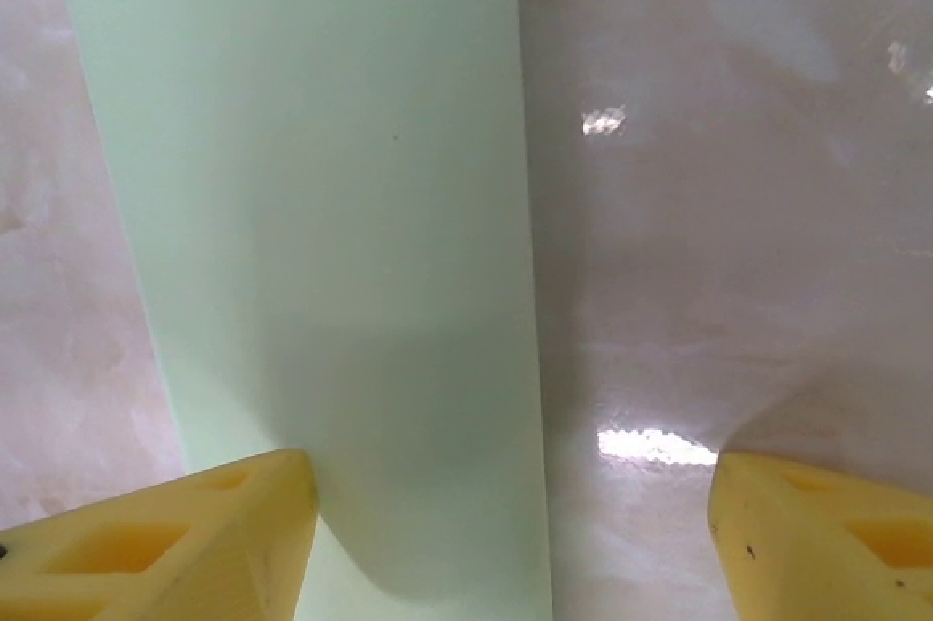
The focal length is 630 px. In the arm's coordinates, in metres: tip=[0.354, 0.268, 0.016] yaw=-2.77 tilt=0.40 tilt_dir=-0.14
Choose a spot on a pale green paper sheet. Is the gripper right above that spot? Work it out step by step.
Pale green paper sheet: pixel (297, 28)
Spot straight below the gripper: (535, 452)
Error right in the picture ≈ -0.035 m
Error up in the picture ≈ 0.065 m
Picture right, in the arm's axes = (cos(yaw), sin(yaw)) = (cos(-2.77), sin(-2.77)) = (-0.932, -0.363)
Picture up, in the arm's axes = (-sin(yaw), cos(yaw)) = (0.363, -0.932)
Move = error right × picture right + error up × picture up = -0.035 × (-0.932, -0.363) + 0.065 × (0.363, -0.932) = (0.056, -0.048) m
New position = tip + move = (0.354, 0.268) + (0.056, -0.048) = (0.410, 0.220) m
Distance to move = √(0.056² + (-0.048)²) = 0.074 m
Lined up (within 0.02 m)? 0.074 ≥ 0.02, so no
